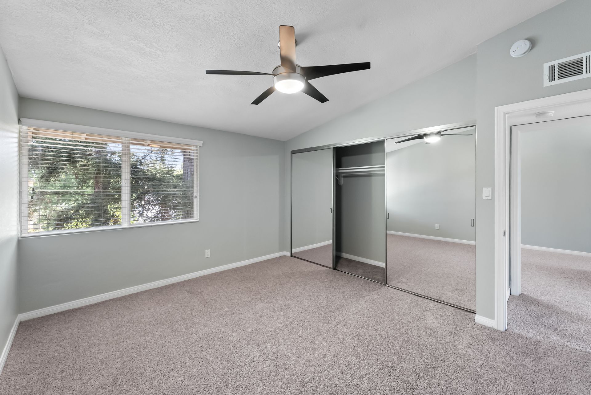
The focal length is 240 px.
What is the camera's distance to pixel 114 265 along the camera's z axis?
3070 millimetres

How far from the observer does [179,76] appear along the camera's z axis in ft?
7.97

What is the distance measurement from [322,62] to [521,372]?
3109mm

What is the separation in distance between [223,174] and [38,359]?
9.38 ft

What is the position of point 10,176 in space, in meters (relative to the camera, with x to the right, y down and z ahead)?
(-2.56, -0.19, 2.18)

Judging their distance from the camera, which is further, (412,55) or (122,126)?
(122,126)

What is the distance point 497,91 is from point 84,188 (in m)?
4.56

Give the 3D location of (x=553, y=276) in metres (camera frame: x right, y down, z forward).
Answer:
(3.82, 1.17, 3.59)

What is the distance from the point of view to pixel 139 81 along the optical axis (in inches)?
96.3

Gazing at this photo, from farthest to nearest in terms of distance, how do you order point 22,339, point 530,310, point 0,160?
point 530,310 > point 22,339 > point 0,160

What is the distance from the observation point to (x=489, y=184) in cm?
238

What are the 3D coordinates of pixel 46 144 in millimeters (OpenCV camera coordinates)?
(-2723, -581, 2650)

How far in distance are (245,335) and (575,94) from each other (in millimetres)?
3453

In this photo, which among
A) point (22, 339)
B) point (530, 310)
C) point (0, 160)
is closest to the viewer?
point (0, 160)

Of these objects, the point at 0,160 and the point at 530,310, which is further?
the point at 530,310

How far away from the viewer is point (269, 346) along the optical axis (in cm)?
212

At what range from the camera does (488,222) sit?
2.40 meters

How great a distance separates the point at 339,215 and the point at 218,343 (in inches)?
109

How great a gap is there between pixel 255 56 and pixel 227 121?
1.58 m

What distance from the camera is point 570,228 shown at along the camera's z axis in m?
4.53

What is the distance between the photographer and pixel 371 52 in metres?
2.44

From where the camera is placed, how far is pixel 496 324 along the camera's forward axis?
92.4 inches

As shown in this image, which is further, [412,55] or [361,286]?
[361,286]
